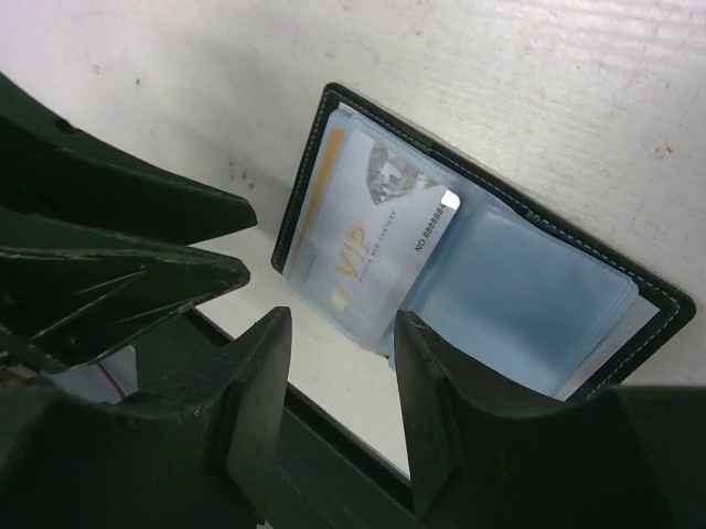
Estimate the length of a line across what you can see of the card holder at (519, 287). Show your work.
Actual span ≈ 16.0 cm
Edge pixels: (295, 182), (626, 374)
Apparent span = √((626 − 295)² + (374 − 182)²) = 383 px
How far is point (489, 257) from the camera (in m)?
0.158
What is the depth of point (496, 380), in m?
0.085
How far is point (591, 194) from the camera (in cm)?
14.1
